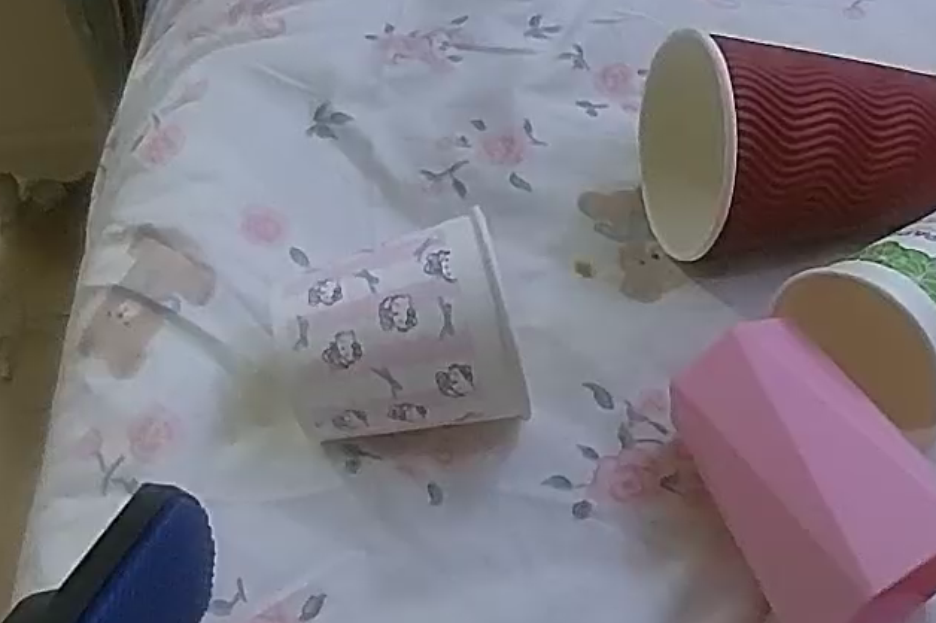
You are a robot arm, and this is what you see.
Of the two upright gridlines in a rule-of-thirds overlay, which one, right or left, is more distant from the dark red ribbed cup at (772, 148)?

left

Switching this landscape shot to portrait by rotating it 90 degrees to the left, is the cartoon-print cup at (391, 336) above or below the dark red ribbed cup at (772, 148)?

below

